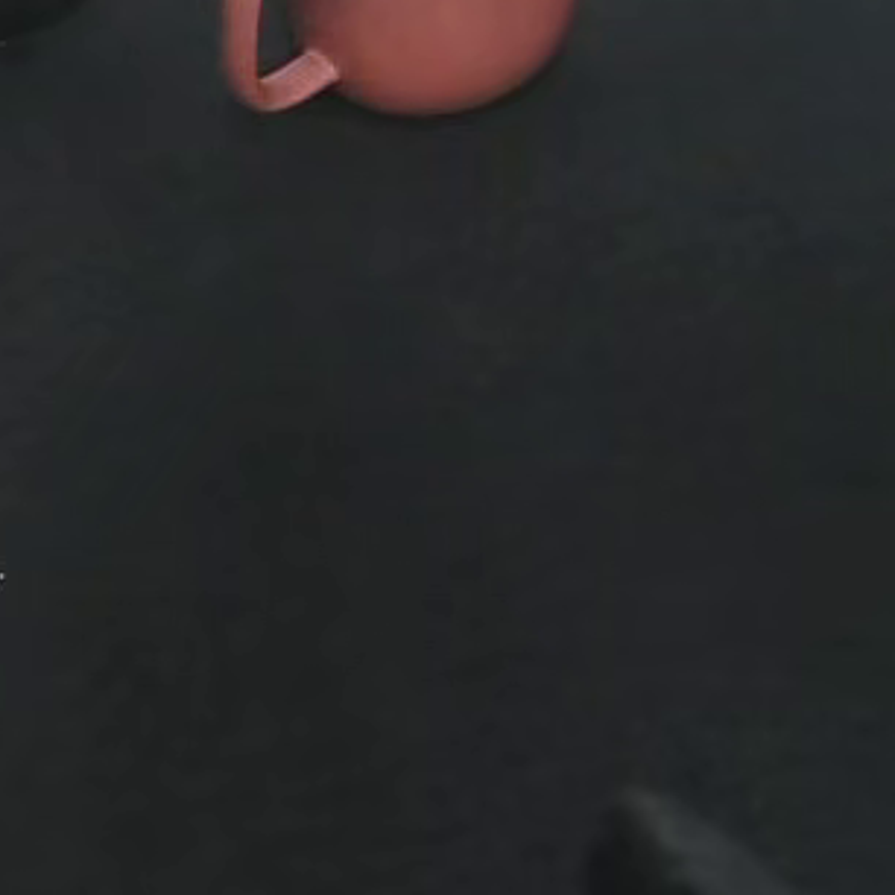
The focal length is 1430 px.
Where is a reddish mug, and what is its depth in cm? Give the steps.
Location: (405, 19)
Endpoints: (223, 39), (560, 39)
Size in pixels = 560 − 223 = 337 px
Real size ≈ 7.8 cm
Depth = focal length × real size / size in pixels = 1430 × 7.8 / 337 = 33.1 cm
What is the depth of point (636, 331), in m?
0.30
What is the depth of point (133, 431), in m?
0.30
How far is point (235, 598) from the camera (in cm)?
26.7
